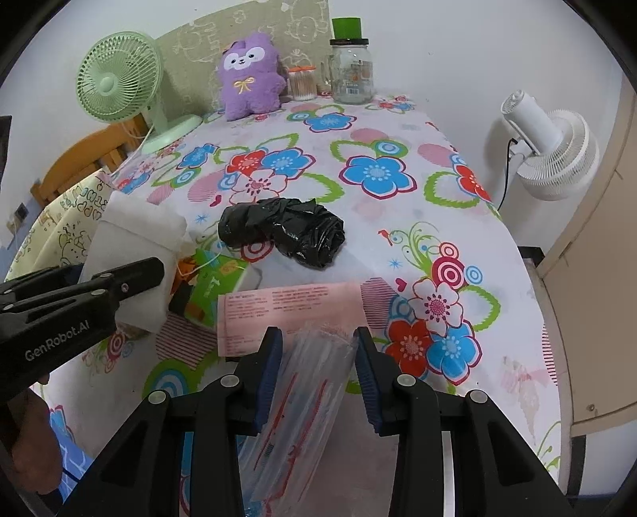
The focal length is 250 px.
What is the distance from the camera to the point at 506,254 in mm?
167

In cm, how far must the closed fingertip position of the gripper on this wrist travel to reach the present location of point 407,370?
5.7

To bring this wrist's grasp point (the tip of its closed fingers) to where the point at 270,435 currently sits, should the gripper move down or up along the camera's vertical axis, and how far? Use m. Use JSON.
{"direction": "down", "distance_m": 0.037}

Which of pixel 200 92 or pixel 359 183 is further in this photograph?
pixel 200 92

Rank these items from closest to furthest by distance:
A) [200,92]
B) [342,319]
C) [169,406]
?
[169,406] < [342,319] < [200,92]

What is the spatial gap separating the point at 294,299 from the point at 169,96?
0.705 metres

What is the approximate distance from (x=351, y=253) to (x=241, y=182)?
16.4 cm

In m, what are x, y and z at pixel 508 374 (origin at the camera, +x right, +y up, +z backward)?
(0.127, -0.068, -0.115)

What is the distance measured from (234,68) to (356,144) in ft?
1.098

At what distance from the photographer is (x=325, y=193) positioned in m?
0.229

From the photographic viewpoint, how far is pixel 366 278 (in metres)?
0.170

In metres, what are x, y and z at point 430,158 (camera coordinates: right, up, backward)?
(0.139, 0.140, -0.255)

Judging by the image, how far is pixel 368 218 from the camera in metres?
0.204

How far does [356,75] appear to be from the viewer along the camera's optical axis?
0.337m

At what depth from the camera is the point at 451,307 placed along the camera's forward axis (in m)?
0.149

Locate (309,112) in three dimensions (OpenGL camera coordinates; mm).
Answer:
(-13, 295, -382)

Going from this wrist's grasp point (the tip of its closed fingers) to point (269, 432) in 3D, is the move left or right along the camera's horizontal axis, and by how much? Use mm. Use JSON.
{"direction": "left", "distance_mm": 22}

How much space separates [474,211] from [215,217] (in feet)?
0.855

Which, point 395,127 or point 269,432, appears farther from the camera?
point 395,127

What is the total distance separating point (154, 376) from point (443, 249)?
24.6 centimetres

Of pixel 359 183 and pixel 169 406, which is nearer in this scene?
pixel 169 406

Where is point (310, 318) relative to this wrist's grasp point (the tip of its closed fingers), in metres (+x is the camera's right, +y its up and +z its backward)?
(-0.005, 0.009, -0.014)

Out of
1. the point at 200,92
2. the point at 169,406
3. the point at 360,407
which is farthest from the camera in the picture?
the point at 200,92

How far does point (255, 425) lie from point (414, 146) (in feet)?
1.100

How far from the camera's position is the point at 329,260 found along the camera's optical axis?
0.549 ft

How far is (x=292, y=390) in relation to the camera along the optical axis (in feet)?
0.337

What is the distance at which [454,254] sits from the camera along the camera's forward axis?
0.568ft
